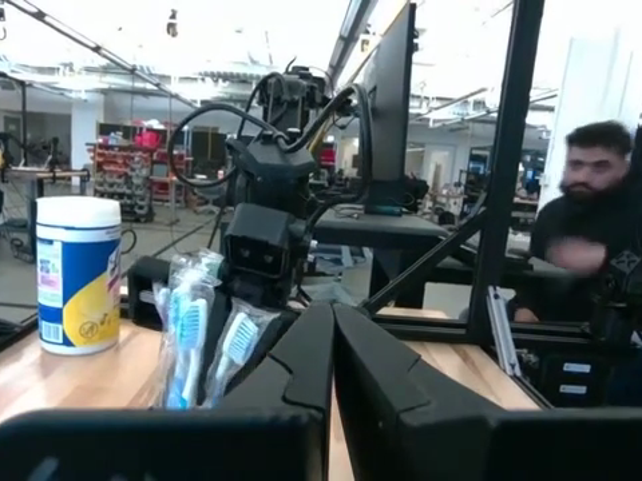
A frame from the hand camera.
What's the depth of the caddy near [199, 349] in this frame? Answer in a sentence. The image puts the caddy near [199, 349] at a depth of 12 inches.
Find the depth of the surface at [221, 369]. Answer in a sentence. The camera is separated from the surface at [221, 369] by 12 inches.
I want to know how far the surface at [229, 282] is from the camera. Answer in a sentence. The z-distance from the camera to the surface at [229, 282] is 14 inches.
